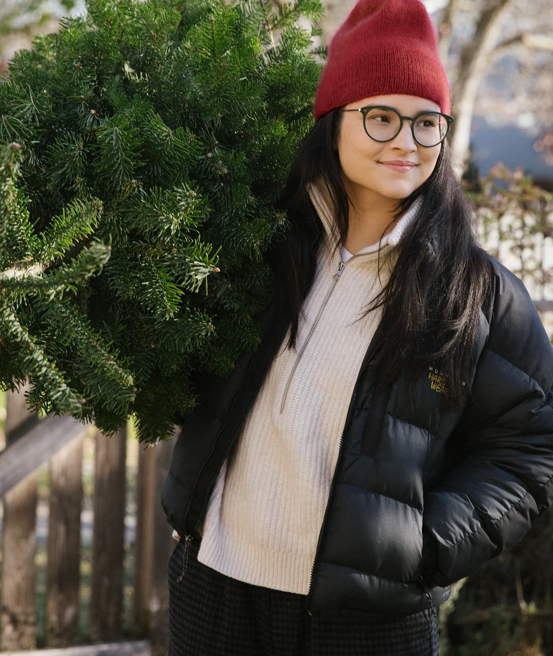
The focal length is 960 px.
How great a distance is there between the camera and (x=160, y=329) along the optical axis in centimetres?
171

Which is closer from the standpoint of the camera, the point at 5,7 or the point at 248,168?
the point at 248,168

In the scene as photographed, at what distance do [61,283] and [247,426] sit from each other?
0.65 meters

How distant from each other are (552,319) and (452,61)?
11014 mm

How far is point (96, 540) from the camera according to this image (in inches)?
140

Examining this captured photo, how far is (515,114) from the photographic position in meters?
16.4

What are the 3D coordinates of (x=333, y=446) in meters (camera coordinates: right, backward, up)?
(0.11, -1.87, -0.23)

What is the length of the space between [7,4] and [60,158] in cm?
942

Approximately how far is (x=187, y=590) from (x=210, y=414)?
39cm

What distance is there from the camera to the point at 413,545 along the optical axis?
1773 mm

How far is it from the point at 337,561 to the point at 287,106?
0.96m

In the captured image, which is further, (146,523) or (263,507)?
(146,523)

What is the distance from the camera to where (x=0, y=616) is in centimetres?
338

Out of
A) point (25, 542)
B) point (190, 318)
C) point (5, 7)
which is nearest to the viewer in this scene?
point (190, 318)

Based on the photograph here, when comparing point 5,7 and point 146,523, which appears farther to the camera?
point 5,7

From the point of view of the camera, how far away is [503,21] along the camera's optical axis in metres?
12.1

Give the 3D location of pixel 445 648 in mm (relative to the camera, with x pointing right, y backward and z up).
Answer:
(674, -3755, -1278)

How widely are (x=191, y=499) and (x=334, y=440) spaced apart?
32cm

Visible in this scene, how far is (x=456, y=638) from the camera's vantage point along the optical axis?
3.92 metres

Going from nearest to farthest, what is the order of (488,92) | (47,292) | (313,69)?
(47,292)
(313,69)
(488,92)

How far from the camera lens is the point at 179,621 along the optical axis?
2020 millimetres

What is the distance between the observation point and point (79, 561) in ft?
11.4

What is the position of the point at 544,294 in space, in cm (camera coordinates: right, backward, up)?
(125, -443, 16)
